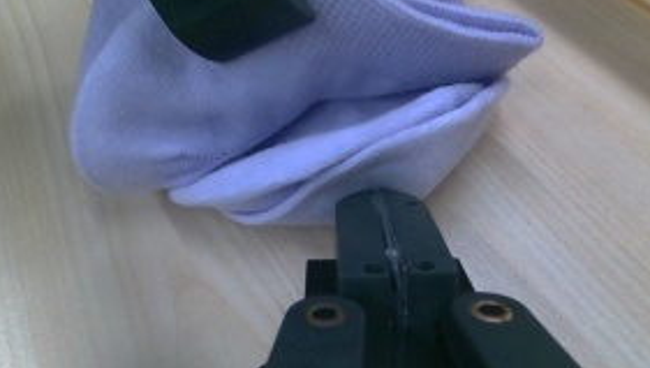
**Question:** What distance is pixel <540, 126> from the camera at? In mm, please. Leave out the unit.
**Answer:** 128

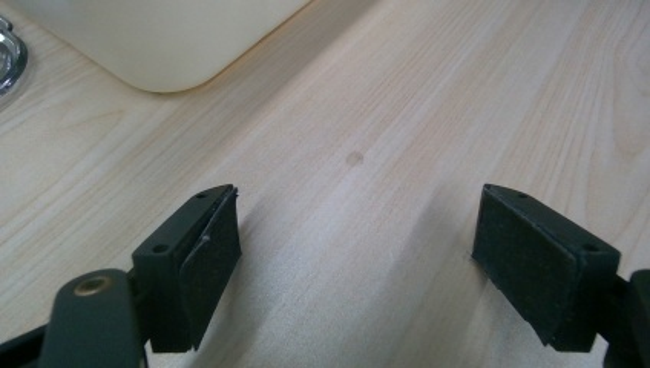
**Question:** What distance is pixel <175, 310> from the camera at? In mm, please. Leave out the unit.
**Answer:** 60

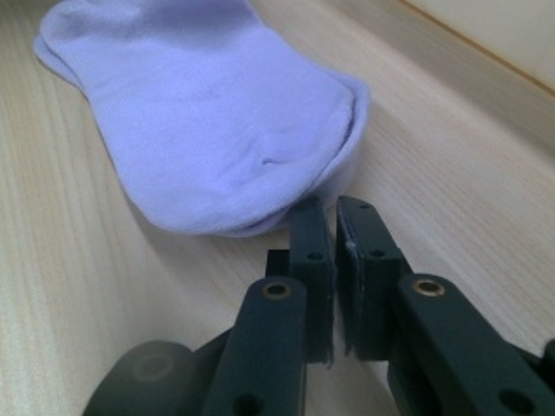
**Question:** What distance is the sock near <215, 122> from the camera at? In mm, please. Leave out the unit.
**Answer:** 126

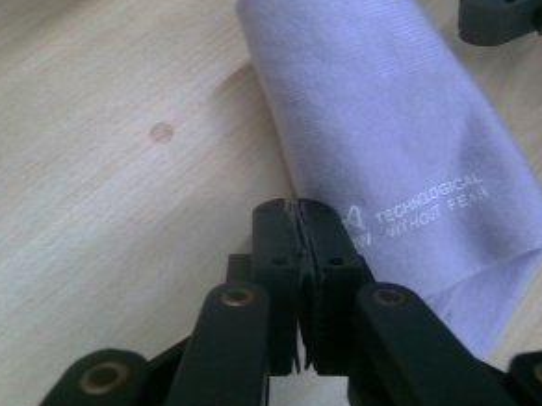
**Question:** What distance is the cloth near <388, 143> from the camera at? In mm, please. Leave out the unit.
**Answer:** 103

